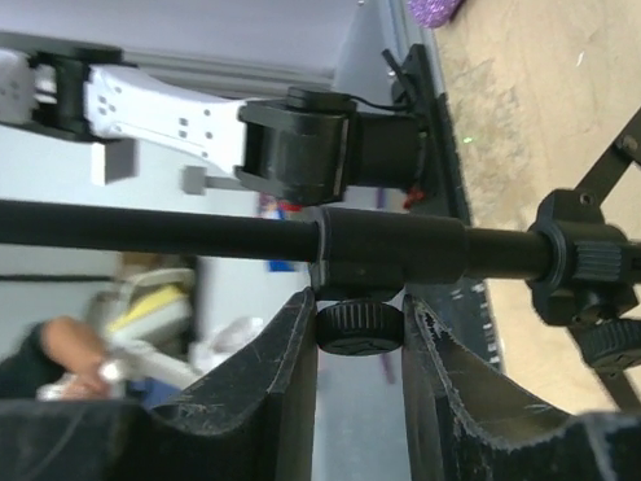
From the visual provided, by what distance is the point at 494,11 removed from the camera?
38.4 cm

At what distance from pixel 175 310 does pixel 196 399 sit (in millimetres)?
2417

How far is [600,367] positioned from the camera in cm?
17.6

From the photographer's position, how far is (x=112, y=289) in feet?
8.92

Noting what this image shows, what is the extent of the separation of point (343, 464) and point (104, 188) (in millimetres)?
2149

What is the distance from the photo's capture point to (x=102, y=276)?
9.200 ft

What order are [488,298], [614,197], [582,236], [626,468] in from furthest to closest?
[488,298] > [614,197] > [582,236] > [626,468]

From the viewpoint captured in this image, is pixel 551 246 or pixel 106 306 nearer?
pixel 551 246

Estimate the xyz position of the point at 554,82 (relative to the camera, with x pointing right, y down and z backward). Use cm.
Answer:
(13.6, -9.2, -31.6)

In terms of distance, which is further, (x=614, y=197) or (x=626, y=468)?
(x=614, y=197)

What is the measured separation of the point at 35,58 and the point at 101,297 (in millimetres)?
2348

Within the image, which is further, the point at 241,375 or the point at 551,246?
the point at 551,246

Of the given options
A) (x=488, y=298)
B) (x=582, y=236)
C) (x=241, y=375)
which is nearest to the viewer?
(x=241, y=375)

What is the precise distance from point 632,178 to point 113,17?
64.4 centimetres

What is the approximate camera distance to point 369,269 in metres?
0.15

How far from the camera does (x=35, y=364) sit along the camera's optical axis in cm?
117.1

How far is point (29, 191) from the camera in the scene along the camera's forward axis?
2444 mm

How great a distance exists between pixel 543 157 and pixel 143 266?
7.795 ft

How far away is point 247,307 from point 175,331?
311mm

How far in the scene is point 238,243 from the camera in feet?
0.47

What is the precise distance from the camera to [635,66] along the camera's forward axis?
0.26 metres

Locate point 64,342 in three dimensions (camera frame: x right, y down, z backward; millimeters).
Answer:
(-499, 200, -1140)

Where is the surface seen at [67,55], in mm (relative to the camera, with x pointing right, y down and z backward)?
(-230, -170, -530)
